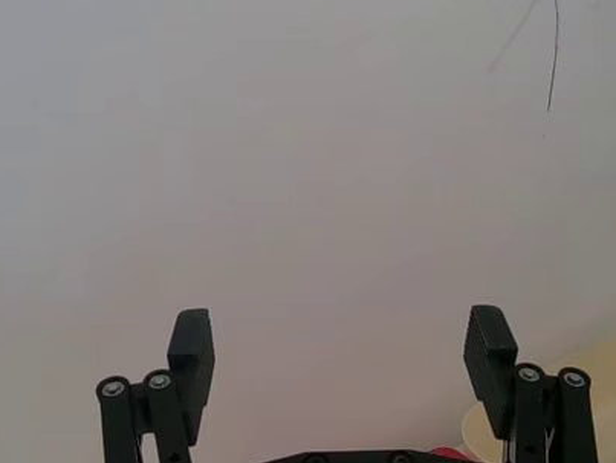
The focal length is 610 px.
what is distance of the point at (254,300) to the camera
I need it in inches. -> 17.9 in.
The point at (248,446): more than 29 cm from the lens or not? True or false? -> True.
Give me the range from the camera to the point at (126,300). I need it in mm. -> 409 mm.
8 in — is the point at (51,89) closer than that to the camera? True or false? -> False.
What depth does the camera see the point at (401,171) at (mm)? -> 497 mm.
